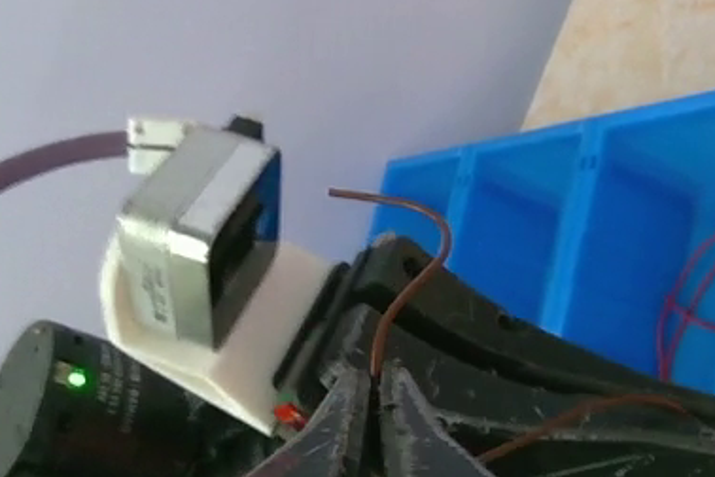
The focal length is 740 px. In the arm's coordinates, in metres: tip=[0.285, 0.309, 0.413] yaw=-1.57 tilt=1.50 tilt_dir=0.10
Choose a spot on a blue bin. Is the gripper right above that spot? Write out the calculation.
Blue bin: at (581, 216)
Going straight down, the gripper lands at: (652, 461)
Error right in the image ~ -0.150 m
Error up in the image ~ 0.259 m
Image right, in the arm's axes = (cos(yaw), sin(yaw)) = (cos(-1.57), sin(-1.57)) = (0.001, -1.000)
Image up, in the arm's axes = (-sin(yaw), cos(yaw)) = (1.000, 0.001)
Move = error right * image right + error up * image up = -0.150 * (0.001, -1.000) + 0.259 * (1.000, 0.001) = (0.259, 0.150) m
Target = tip + move = (0.285, 0.309) + (0.259, 0.150) = (0.544, 0.459) m
Distance to move = sqrt(0.259**2 + 0.150**2) = 0.299 m
Lined up (within 0.02 m)? 0.299 >= 0.02, so no
